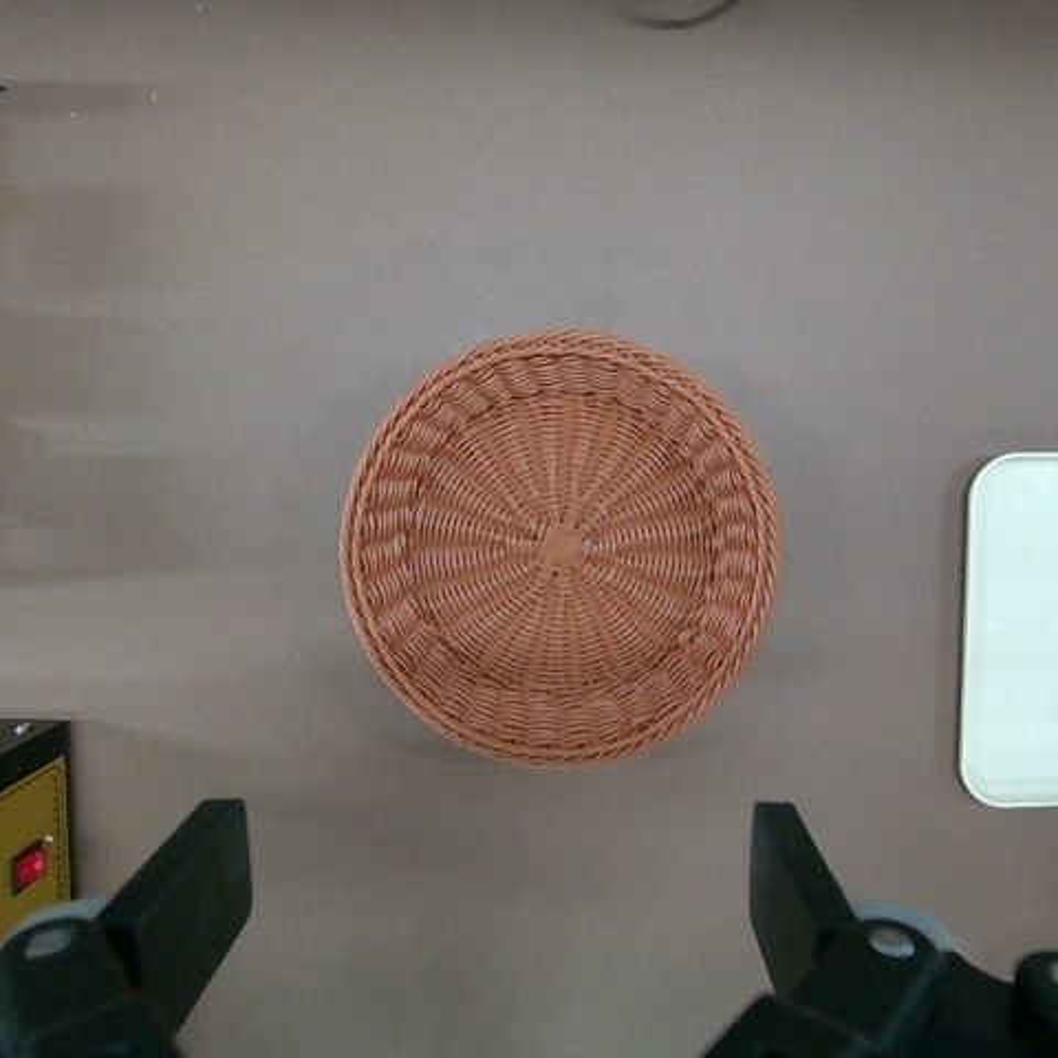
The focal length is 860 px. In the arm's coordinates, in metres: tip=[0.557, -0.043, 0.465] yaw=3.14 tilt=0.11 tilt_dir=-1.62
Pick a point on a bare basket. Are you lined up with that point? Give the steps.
Bare basket: pixel (560, 545)
Where the gripper would land: (547, 575)
Gap right in the image ≈ 0.010 m
Gap up in the image ≈ 0.021 m
Image right, in the arm's axes = (cos(yaw), sin(yaw)) = (cos(3.14), sin(3.14)) = (-1.000, 0.002)
Image up, in the arm's axes = (-sin(yaw), cos(yaw)) = (-0.002, -1.000)
Move = gap right × image right + gap up × image up = 0.010 × (-1.000, 0.002) + 0.021 × (-0.002, -1.000) = (-0.010, -0.021) m
New position = tip + move = (0.557, -0.043) + (-0.010, -0.021) = (0.547, -0.064) m
Distance to move = √((-0.010)² + (-0.021)²) = 0.023 m
Lined up (within 0.02 m)? 0.023 ≥ 0.02, so no
